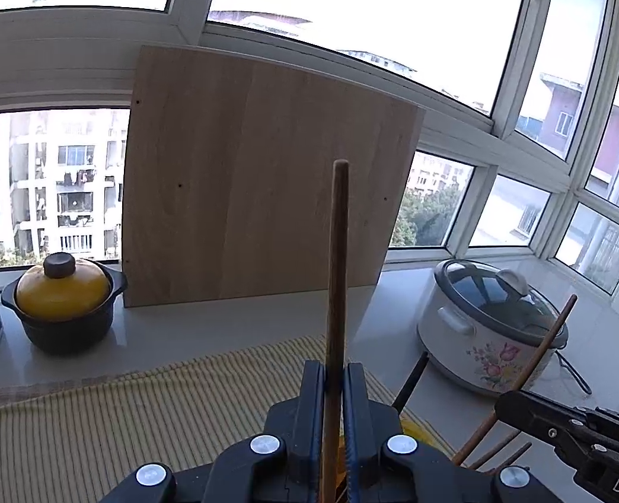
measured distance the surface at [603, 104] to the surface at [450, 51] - 1191 mm
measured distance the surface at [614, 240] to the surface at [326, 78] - 1623 mm
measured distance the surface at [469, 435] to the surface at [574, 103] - 1589 mm
